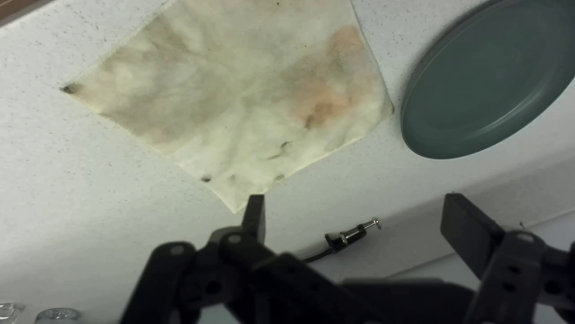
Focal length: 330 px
> Please identify which of the spot at pixel column 29, row 72 and the spot at pixel column 331, row 163 is nearest the camera.
the spot at pixel column 29, row 72
> Please identify which of the spot at pixel column 389, row 58 and the spot at pixel column 365, row 228 is nearest the camera.
the spot at pixel column 389, row 58
> Please identify which of the spot at pixel column 201, row 36 and the spot at pixel column 232, row 283 is nearest the camera.
the spot at pixel column 232, row 283
> Report the depth value at the spot at pixel column 532, row 176.
roughly 28.2 in
> I want to know how far the spot at pixel column 201, row 36 is from the spot at pixel column 331, row 163.
roughly 11.1 in
> In the actual world, the spot at pixel column 532, row 176 is how far from the spot at pixel column 365, row 228?
roughly 15.1 in
> What is the Euclidean distance between the spot at pixel column 29, row 72 and the spot at pixel column 232, row 283?
roughly 13.2 in
